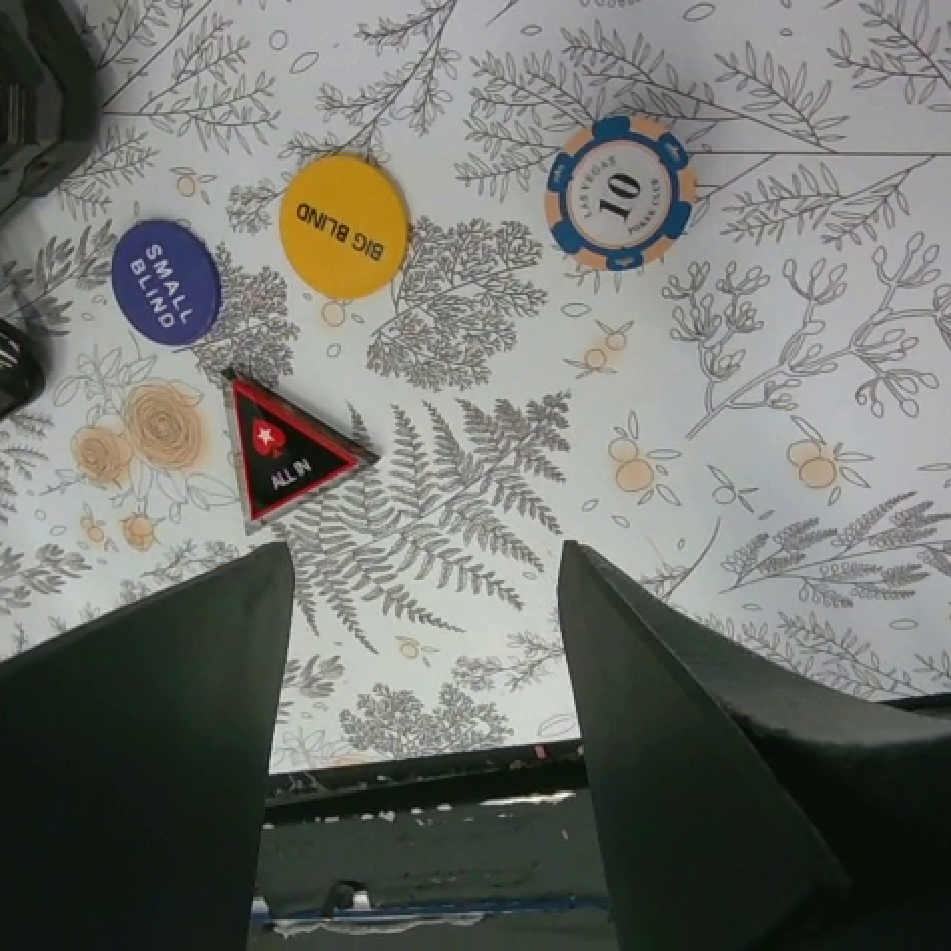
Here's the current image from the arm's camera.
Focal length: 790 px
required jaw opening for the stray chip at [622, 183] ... 40 mm
